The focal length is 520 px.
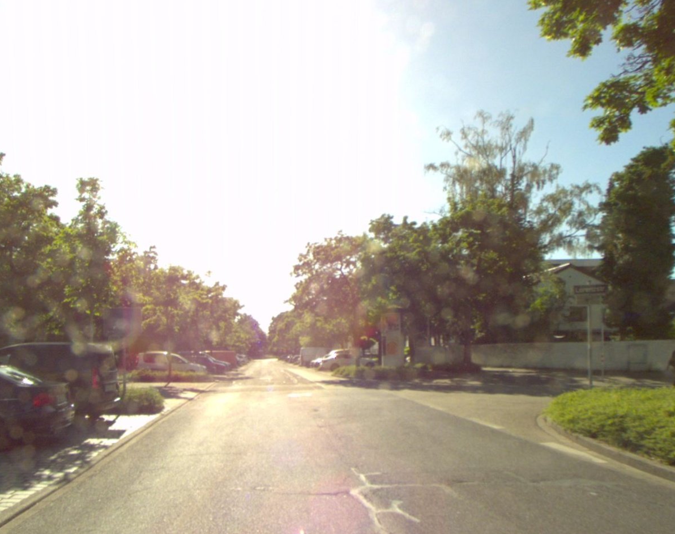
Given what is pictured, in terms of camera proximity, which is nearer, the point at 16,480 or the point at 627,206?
the point at 16,480

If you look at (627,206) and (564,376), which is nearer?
(564,376)

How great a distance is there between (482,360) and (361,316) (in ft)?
30.7

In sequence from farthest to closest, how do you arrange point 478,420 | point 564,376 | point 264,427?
1. point 564,376
2. point 478,420
3. point 264,427

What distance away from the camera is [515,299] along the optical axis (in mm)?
35827

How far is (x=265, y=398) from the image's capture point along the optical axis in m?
16.9

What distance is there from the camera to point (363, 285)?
103 ft

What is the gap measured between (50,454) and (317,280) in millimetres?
22499

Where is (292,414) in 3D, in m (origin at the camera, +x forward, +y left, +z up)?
(12.77, 1.21, -3.75)

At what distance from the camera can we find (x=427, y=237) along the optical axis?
1137 inches

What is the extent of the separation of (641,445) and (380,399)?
949cm

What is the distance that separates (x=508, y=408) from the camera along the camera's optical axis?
14057 millimetres

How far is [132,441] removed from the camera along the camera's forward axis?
915cm

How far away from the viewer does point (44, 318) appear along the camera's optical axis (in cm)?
2944

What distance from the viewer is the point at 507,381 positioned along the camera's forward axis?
2477 centimetres

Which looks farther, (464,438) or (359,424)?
(359,424)

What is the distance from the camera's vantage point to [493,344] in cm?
3560

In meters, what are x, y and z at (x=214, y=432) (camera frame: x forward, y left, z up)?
(10.05, 2.58, -3.41)

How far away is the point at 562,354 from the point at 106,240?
27008 millimetres

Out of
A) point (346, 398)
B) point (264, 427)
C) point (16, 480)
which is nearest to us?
point (16, 480)

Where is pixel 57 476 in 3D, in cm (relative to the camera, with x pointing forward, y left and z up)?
(640, 395, -290)

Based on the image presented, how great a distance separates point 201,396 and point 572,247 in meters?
27.3

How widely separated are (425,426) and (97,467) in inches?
259
